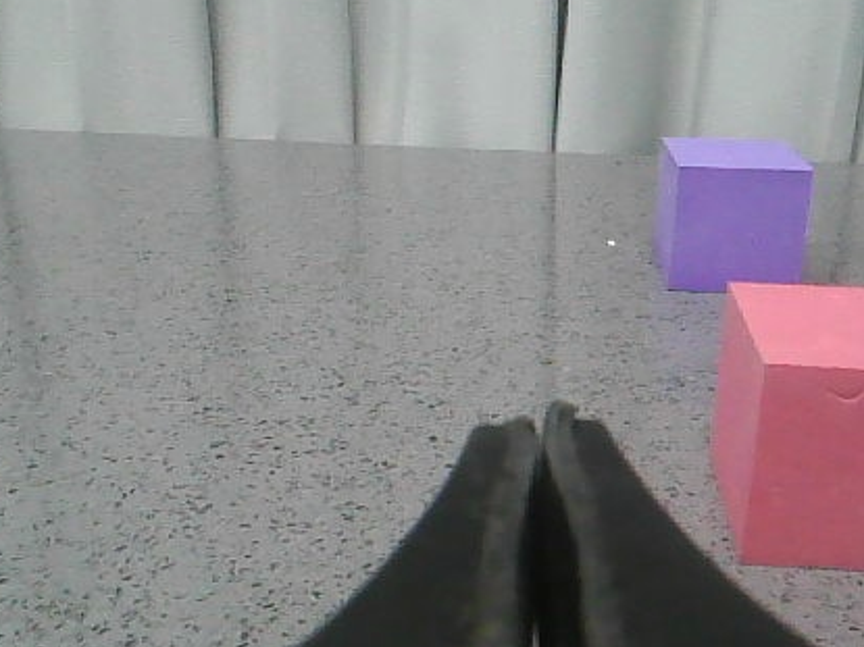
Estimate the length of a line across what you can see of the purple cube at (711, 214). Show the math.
Real span ~ 6.8 cm
Opposite edges: (659, 213), (806, 218)
Span in the image = sqrt((806 - 659)**2 + (218 - 213)**2) = 147 px
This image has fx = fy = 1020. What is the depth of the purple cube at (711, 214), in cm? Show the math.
Depth = focal length * real span / span in the image = 1020 * 6.8 / 147 = 47.2 cm
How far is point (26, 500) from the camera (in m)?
0.296
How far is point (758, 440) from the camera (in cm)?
26.7
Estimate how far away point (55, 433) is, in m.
0.332
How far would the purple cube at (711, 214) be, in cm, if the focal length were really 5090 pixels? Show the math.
Depth = focal length * real span / span in the image = 5090 * 6.8 / 147 = 235.5 cm
